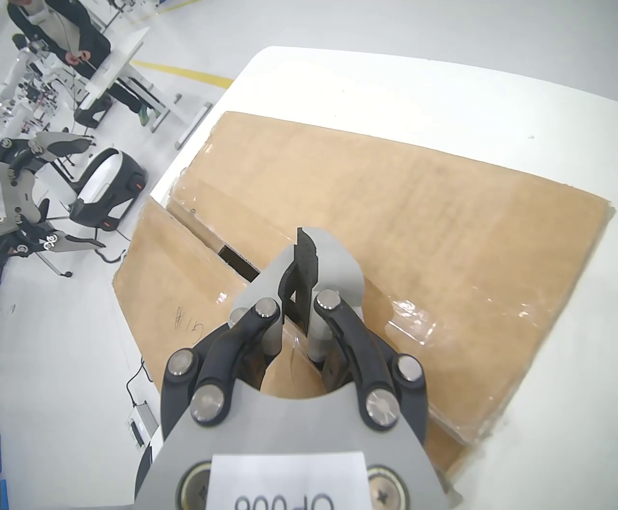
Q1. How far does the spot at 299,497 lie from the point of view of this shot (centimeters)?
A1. I'd say 4.1 cm.

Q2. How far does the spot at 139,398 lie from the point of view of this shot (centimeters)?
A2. I'd say 124.0 cm.

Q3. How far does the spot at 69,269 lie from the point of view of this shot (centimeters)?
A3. I'd say 218.9 cm.

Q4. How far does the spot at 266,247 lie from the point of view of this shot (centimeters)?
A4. I'd say 15.8 cm.

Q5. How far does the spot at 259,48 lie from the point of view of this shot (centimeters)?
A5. I'd say 183.6 cm.

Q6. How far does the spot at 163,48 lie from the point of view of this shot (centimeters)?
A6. I'd say 310.0 cm.

